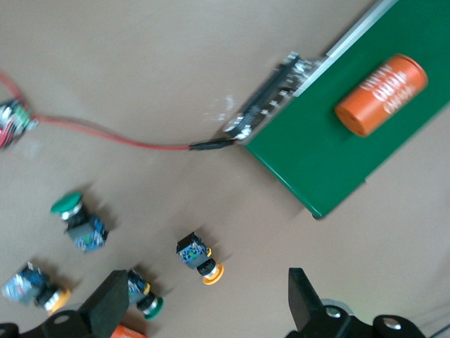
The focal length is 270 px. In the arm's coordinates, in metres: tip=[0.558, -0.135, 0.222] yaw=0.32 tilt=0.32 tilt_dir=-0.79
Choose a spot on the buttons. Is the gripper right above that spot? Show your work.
Buttons: at (200, 257)
Spot straight below the gripper: (194, 157)
Gap right in the image ≈ -0.002 m
Gap up in the image ≈ -0.146 m
Image right, in the arm's axes = (cos(yaw), sin(yaw)) = (cos(0.32), sin(0.32)) = (0.949, 0.315)
Image up, in the arm's axes = (-sin(yaw), cos(yaw)) = (-0.315, 0.949)
Move = gap right · image right + gap up · image up = -0.002 · (0.949, 0.315) + (-0.146) · (-0.315, 0.949) = (0.044, -0.139) m
New position = tip + move = (0.558, -0.135) + (0.044, -0.139) = (0.602, -0.274) m
Length of the move = √(0.044² + (-0.139)²) = 0.146 m
Lined up (within 0.02 m)? 0.146 ≥ 0.02, so no
